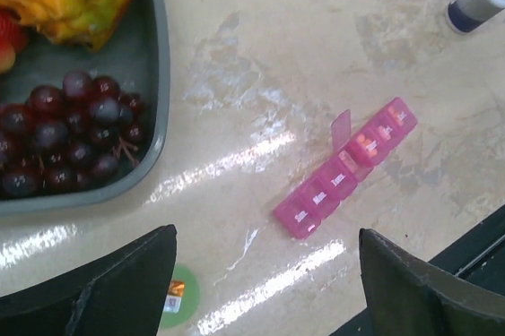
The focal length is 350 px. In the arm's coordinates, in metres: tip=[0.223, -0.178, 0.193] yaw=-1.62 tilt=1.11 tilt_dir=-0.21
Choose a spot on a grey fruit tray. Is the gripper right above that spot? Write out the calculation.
Grey fruit tray: pixel (158, 67)
Where the gripper would land: (210, 250)
Gap right in the picture ≈ -0.057 m
Gap up in the picture ≈ 0.135 m
Picture right, in the arm's axes = (cos(yaw), sin(yaw)) = (cos(-1.62), sin(-1.62)) = (-0.049, -0.999)
Picture up, in the arm's axes = (-sin(yaw), cos(yaw)) = (0.999, -0.049)
Move = gap right × picture right + gap up × picture up = -0.057 × (-0.049, -0.999) + 0.135 × (0.999, -0.049) = (0.138, 0.050) m
Goal = tip + move = (0.223, -0.178) + (0.138, 0.050) = (0.361, -0.128) m
Length of the move = √(0.138² + 0.050²) = 0.147 m
Lined up (within 0.02 m)? 0.147 ≥ 0.02, so no
